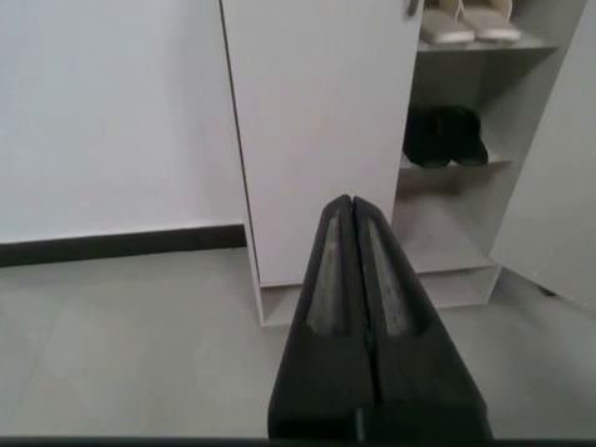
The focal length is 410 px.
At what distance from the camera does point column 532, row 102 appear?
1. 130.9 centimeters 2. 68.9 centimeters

2

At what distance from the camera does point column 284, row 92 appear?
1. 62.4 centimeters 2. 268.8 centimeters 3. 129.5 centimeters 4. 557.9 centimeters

1

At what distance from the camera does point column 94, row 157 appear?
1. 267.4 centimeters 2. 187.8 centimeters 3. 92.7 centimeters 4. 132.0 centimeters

3

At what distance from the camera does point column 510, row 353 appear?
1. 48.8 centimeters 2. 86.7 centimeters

2

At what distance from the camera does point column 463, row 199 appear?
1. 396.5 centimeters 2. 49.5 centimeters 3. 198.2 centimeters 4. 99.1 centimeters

4

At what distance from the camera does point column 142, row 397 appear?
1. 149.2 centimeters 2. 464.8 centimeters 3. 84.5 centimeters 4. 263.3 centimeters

3

